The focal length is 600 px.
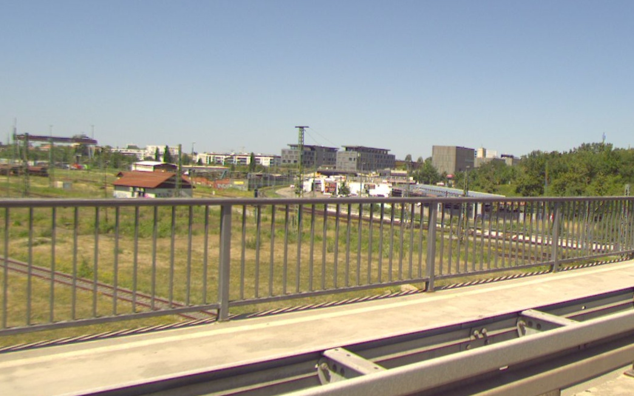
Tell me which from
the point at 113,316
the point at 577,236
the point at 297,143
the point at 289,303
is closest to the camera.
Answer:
the point at 577,236

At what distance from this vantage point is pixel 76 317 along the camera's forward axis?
3790 cm

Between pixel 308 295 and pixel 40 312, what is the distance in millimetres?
16424

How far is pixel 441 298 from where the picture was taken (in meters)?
44.6

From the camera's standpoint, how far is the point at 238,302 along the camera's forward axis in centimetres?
4215

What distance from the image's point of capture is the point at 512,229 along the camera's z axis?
718 centimetres

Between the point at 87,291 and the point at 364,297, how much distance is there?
1917cm

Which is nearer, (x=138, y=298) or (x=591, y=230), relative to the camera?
(x=591, y=230)

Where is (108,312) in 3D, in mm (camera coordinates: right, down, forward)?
(-12398, 6672, 38909)

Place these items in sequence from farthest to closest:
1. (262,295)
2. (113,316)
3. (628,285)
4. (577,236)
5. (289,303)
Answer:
1. (262,295)
2. (289,303)
3. (113,316)
4. (577,236)
5. (628,285)

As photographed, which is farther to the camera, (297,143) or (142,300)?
(297,143)

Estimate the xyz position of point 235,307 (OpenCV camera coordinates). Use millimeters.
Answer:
(-5219, 6963, 41370)

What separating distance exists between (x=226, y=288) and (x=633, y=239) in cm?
3946

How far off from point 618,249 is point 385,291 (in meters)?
37.5

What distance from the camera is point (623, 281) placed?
7.16m

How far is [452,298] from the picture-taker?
145ft

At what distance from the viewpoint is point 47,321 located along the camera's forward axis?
36639 millimetres

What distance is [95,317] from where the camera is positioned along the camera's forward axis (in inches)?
1489

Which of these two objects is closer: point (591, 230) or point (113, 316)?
point (591, 230)

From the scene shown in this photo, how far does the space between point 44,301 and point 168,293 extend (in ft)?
25.3

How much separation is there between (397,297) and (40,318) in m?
22.6

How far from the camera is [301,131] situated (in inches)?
3037

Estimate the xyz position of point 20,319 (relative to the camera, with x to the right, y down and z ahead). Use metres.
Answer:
(-16.58, 6.66, 37.27)
